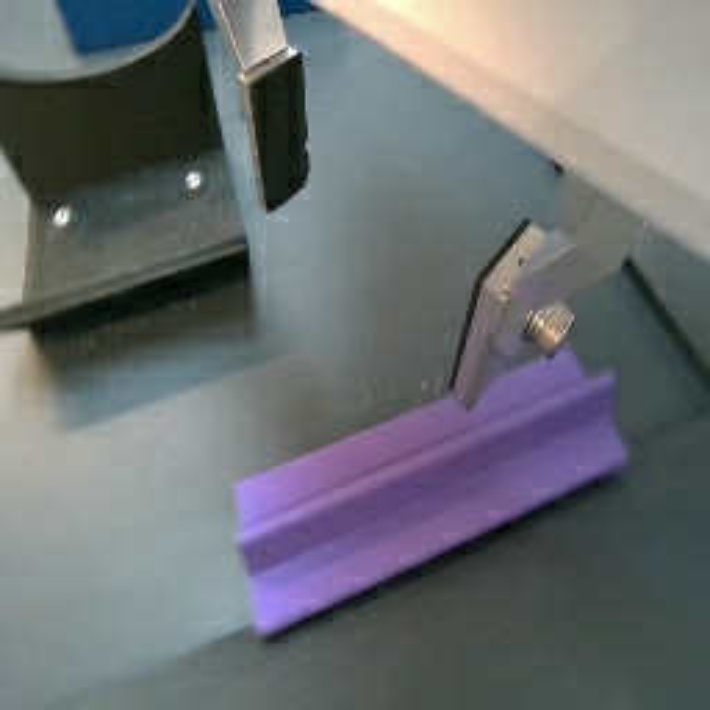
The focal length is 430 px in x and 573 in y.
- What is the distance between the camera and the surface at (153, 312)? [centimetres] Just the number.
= 23.4
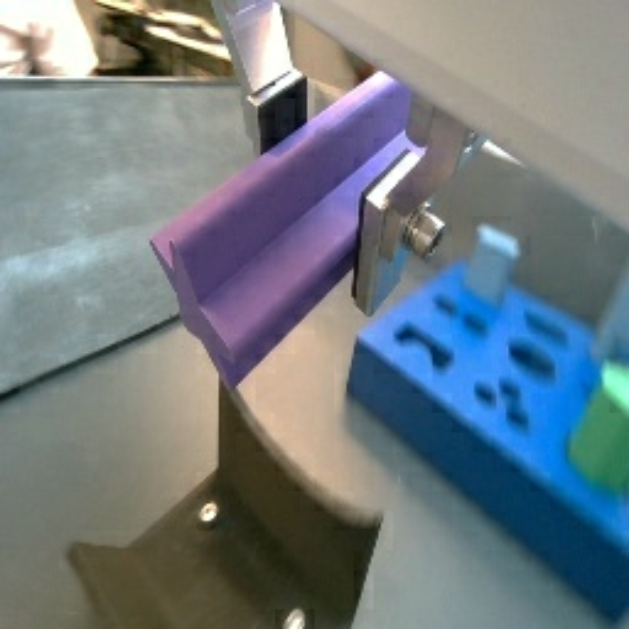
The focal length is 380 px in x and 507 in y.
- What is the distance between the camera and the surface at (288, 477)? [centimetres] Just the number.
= 22.4
